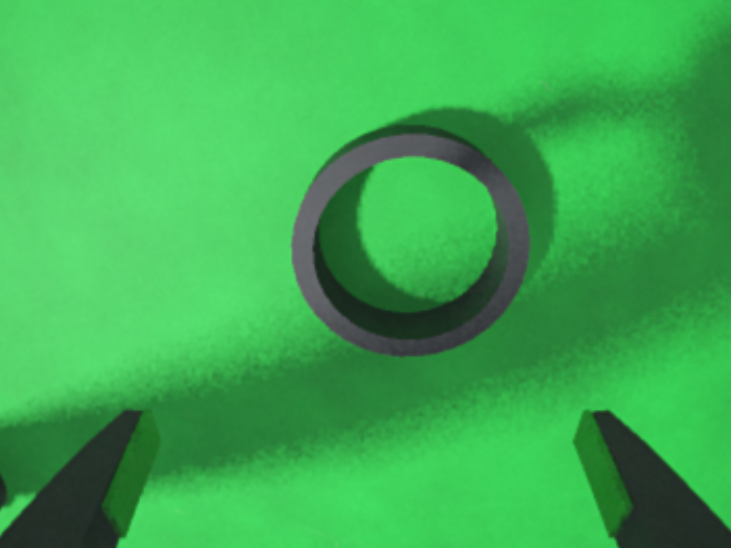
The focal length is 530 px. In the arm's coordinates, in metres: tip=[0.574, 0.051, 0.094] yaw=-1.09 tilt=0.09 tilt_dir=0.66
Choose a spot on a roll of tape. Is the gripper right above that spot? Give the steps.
Roll of tape: at (419, 324)
Going straight down, the gripper lands at: (372, 231)
Offset right in the picture: about 0.022 m
Offset up in the picture: about -0.038 m
Picture right, in the arm's axes = (cos(yaw), sin(yaw)) = (cos(-1.09), sin(-1.09)) = (0.462, -0.887)
Picture up, in the arm's axes = (-sin(yaw), cos(yaw)) = (0.887, 0.462)
Move = offset right * picture right + offset up * picture up = 0.022 * (0.462, -0.887) + (-0.038) * (0.887, 0.462) = (-0.024, -0.037) m
Target = tip + move = (0.574, 0.051) + (-0.024, -0.037) = (0.550, 0.014) m
Length of the move = sqrt((-0.024)^2 + (-0.037)^2) = 0.044 m
Lined up (within 0.02 m)? 0.044 >= 0.02, so no
